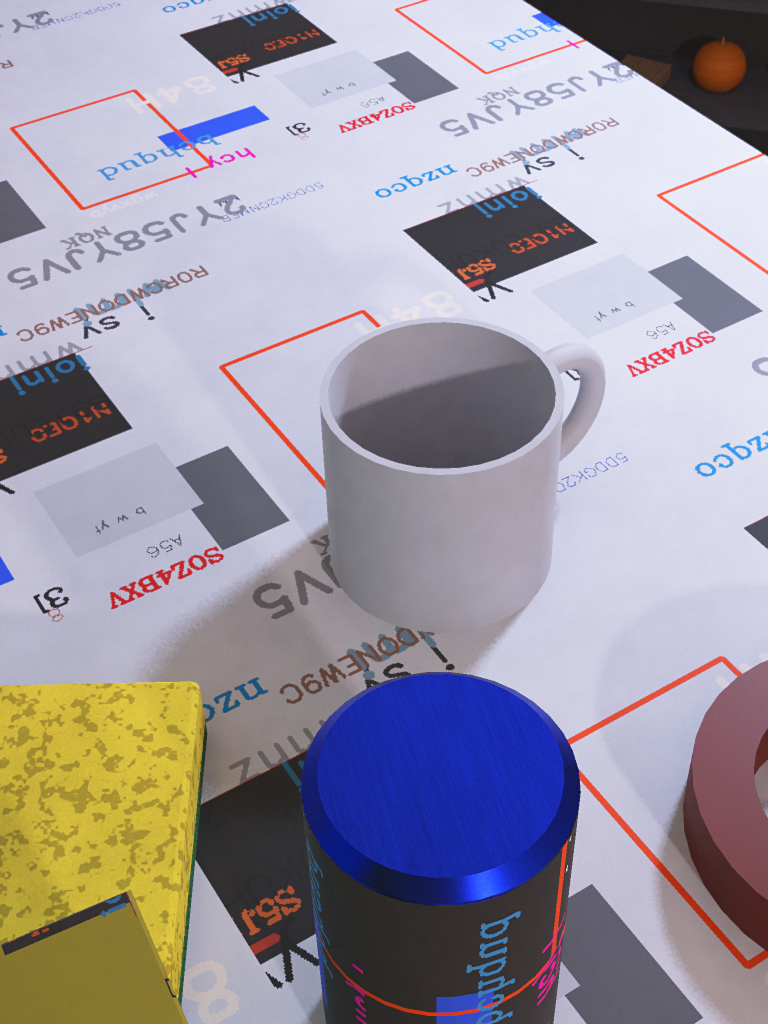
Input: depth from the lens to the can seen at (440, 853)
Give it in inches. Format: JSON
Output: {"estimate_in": 13.1}
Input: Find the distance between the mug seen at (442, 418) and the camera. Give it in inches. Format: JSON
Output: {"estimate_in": 22.7}
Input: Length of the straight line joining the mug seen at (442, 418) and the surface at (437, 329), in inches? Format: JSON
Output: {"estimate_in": 1.7}
